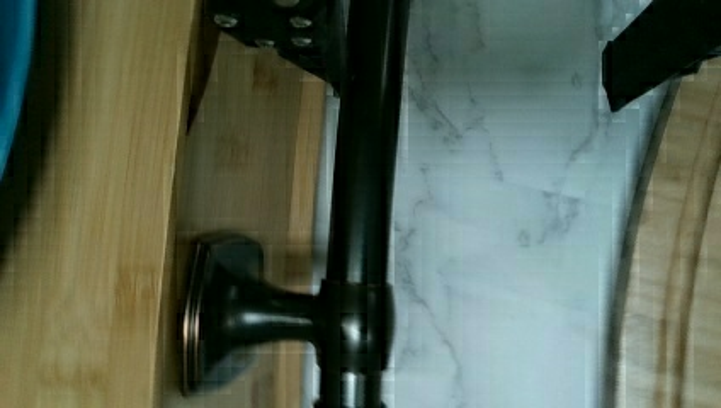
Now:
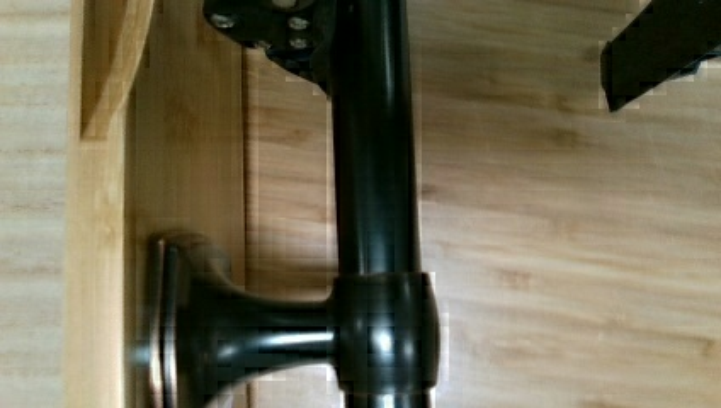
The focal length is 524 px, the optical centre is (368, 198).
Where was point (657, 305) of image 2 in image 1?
out of view
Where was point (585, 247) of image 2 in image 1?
out of view
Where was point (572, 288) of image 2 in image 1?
out of view
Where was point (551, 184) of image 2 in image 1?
out of view
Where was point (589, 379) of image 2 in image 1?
out of view
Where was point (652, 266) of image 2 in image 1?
out of view
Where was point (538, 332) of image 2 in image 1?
out of view
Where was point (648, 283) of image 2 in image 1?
out of view
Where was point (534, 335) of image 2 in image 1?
out of view
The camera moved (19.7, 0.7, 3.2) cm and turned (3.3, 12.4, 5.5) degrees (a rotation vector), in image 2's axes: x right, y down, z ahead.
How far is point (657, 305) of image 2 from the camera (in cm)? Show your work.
Match in image 1: out of view, so can't triangulate
Estimated depth ≈ 20.5 cm
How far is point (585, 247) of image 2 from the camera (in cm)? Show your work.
Match in image 1: out of view, so can't triangulate
Estimated depth ≈ 20.8 cm
